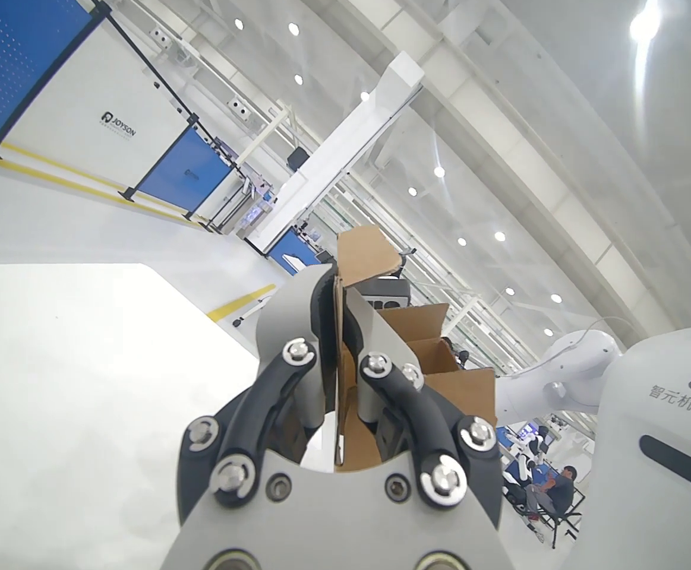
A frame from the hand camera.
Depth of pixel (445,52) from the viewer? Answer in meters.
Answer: 3.62m
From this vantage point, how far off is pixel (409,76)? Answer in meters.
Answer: 3.58m
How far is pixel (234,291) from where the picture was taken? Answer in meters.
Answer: 3.14m
